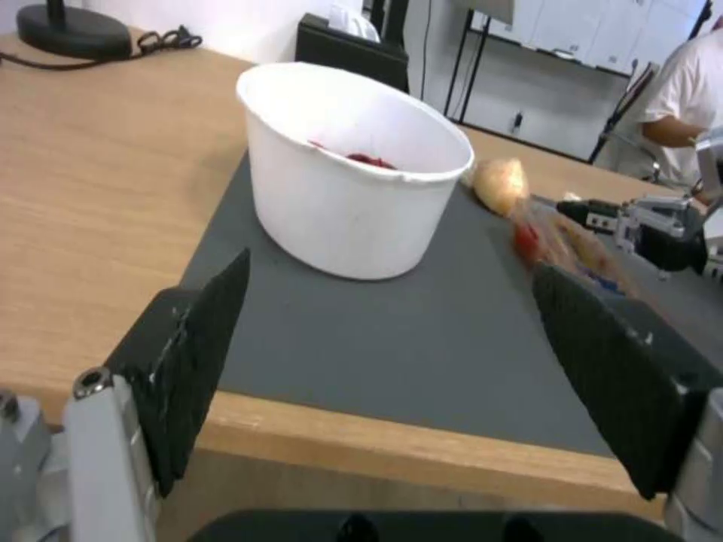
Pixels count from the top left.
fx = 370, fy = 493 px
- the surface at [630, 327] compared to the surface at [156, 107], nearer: the surface at [630, 327]
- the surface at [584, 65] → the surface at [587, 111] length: 0.405 metres
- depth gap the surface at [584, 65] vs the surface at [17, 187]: 2.481 metres
